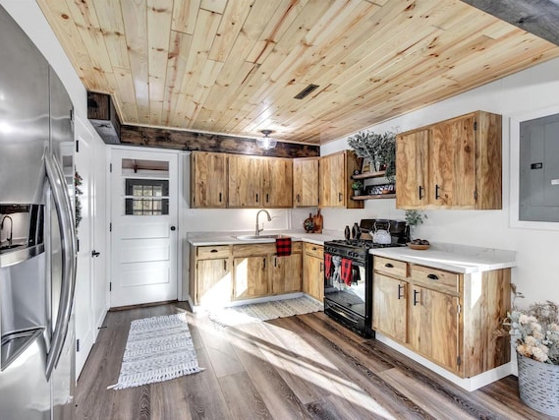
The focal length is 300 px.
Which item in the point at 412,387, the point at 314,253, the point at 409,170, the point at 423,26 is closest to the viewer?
the point at 423,26

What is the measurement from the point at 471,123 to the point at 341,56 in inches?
48.5

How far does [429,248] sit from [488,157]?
1082mm

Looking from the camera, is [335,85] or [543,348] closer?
[543,348]

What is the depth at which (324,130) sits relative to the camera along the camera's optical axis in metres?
4.28

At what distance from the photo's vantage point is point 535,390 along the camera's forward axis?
6.66ft

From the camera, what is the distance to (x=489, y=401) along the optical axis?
2142mm

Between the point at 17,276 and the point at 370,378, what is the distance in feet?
8.10

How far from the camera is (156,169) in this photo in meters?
4.40

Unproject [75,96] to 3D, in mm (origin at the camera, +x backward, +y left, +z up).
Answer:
(-2467, 1620, 897)

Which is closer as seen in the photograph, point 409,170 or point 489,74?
point 489,74

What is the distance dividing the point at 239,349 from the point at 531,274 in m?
2.61

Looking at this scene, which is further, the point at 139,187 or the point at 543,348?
the point at 139,187

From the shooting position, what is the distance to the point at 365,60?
2.25m

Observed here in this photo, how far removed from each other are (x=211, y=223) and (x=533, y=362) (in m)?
3.94

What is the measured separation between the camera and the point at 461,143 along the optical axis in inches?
100

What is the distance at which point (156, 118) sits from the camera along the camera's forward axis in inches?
151

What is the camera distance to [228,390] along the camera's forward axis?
2350mm

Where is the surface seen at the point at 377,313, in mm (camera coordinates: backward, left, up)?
(-3067, -1000, -1048)

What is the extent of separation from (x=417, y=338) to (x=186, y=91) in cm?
308

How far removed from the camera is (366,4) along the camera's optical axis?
163cm

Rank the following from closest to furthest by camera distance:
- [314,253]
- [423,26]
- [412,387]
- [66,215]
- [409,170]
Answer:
1. [66,215]
2. [423,26]
3. [412,387]
4. [409,170]
5. [314,253]

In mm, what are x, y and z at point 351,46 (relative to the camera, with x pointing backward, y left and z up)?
(-2057, -489, 1108)
